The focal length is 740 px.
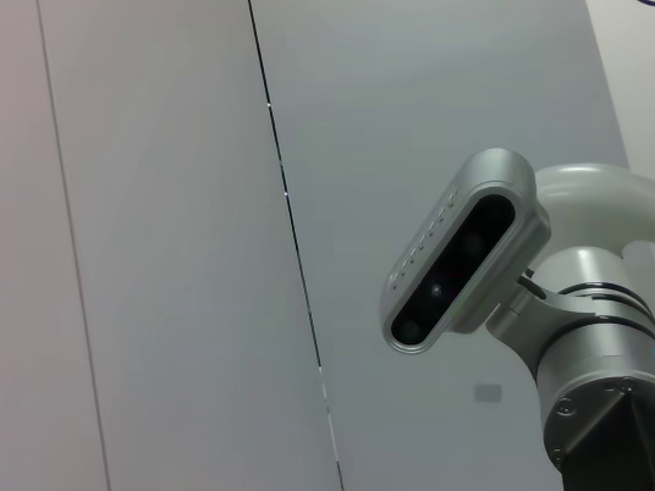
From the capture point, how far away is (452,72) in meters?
0.902

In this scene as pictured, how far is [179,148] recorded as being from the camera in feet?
2.478

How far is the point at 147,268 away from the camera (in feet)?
2.130

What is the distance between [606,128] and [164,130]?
48.0 cm

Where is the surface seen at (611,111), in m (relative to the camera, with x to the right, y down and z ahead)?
(0.314, -0.148, 0.835)

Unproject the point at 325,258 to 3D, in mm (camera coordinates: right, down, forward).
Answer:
(-2, 16, 941)

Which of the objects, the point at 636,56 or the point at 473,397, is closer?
the point at 473,397

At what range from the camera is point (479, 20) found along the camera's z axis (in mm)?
896

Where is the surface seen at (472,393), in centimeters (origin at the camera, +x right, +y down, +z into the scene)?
(16.9, 17.3, 86.6)

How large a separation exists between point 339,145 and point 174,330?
38.1 centimetres

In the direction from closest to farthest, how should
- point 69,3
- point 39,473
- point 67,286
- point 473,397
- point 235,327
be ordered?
point 39,473 → point 67,286 → point 69,3 → point 235,327 → point 473,397

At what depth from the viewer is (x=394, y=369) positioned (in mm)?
900

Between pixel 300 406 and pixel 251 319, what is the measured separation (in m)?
0.129

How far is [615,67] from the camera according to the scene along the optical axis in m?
2.064

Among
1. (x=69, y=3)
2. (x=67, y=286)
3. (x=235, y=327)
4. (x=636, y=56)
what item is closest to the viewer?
(x=67, y=286)

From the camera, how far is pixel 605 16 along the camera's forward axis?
206.8 cm

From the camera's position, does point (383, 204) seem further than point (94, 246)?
Yes

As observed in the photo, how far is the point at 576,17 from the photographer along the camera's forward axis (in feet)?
2.811

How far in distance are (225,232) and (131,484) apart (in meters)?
0.310

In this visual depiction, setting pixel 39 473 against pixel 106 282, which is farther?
pixel 106 282

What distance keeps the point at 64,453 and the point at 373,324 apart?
47.5cm

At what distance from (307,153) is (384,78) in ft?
0.439

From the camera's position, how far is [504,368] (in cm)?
85.5
